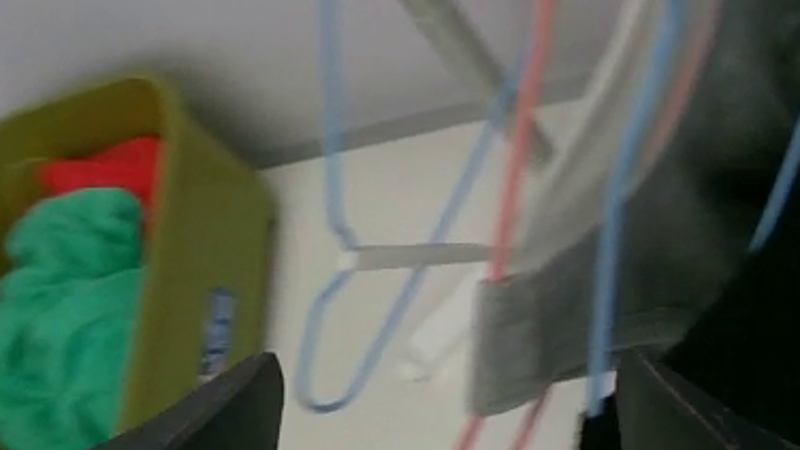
whats the distance gripper tips -> the grey garment @ (694, 210)
(Unit: inches) Format: JSON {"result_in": 8.9}
